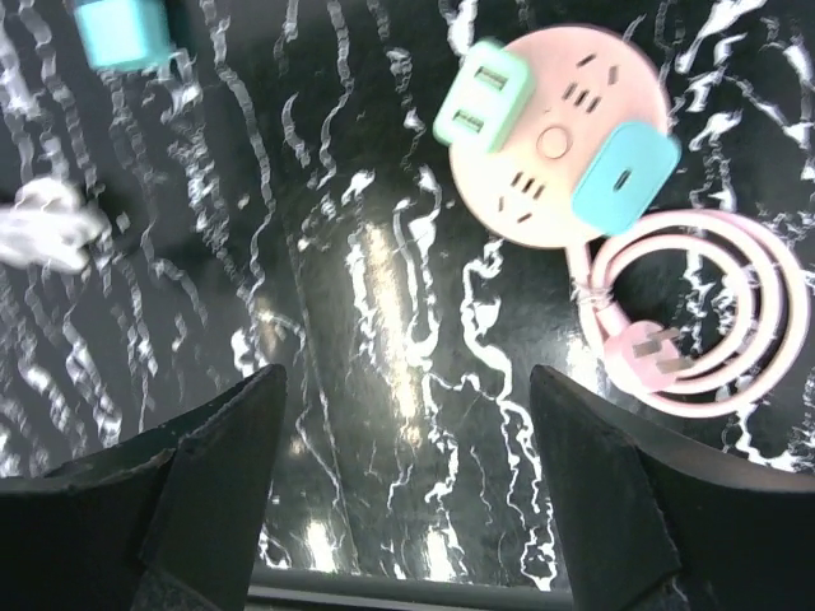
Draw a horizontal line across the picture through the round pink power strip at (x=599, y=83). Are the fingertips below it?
Yes.
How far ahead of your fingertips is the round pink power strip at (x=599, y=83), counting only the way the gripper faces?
~14.2 cm.
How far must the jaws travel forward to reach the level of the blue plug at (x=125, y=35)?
~22.6 cm.
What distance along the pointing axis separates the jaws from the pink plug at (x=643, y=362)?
~6.0 cm.
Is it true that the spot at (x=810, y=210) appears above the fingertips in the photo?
Yes.
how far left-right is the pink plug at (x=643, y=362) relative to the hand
Right by 11.9 cm.
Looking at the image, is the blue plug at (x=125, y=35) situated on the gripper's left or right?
Left.
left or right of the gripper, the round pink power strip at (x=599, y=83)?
Right.
